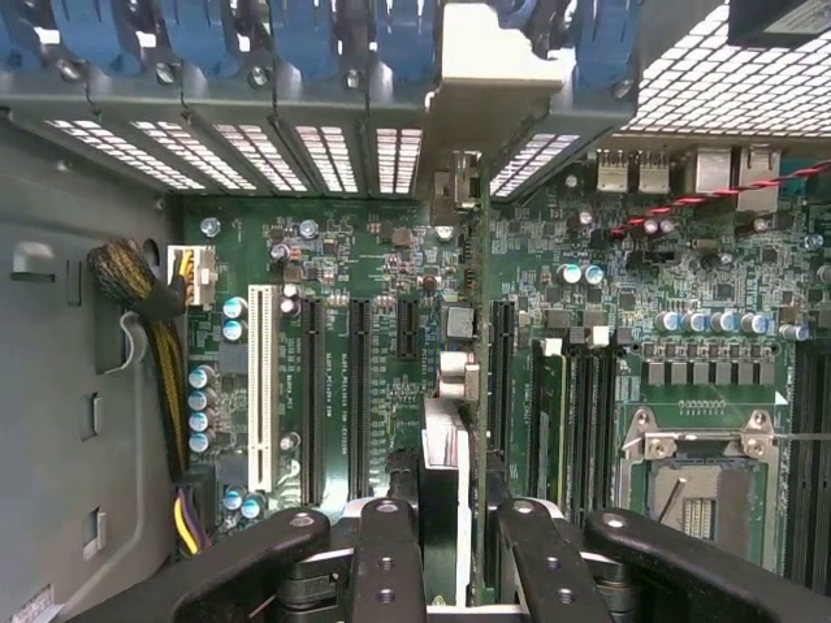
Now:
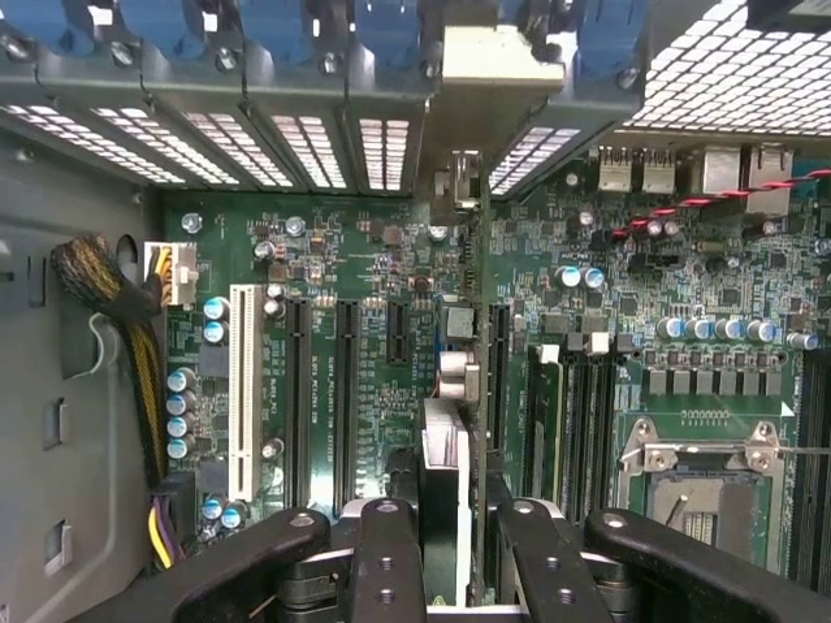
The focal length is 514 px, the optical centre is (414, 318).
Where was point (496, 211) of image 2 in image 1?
[500, 212]
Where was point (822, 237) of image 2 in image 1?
[811, 233]
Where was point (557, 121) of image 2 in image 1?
[558, 128]
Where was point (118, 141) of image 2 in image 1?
[150, 151]
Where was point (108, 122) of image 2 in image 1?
[144, 134]
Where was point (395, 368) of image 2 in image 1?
[406, 363]
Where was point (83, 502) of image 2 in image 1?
[115, 492]
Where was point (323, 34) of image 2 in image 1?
[345, 52]
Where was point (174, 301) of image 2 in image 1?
[196, 301]
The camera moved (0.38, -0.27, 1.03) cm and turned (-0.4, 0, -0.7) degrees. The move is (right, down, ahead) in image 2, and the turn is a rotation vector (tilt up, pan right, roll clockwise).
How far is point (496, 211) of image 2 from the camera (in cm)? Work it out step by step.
Same point in image 1: (500, 212)
Lens distortion: small
Without the rotation = (500, 212) rotated by (0.4, 0, 0.7) degrees = (501, 209)
Disparity in x = 501 − 496 = 5 px, too small to triangulate
Estimated depth ≈ 21.5 cm
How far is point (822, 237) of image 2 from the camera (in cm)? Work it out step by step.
Same point in image 1: (811, 233)
Lens distortion: small
Without the rotation = (811, 233) rotated by (0.4, 0, 0.7) degrees = (812, 234)
Disparity in x = 812 − 822 = -10 px
Pixels from centre = 812 − 414 = 398 px
Depth = (focal length × move right − pixels from centre × move ahead) / disparity = (514 × 0.38 − 398 × 1.03) / (-10) = (195.32 − 409.94) / (-10) = -214.62 / (-10) = 21.5 cm
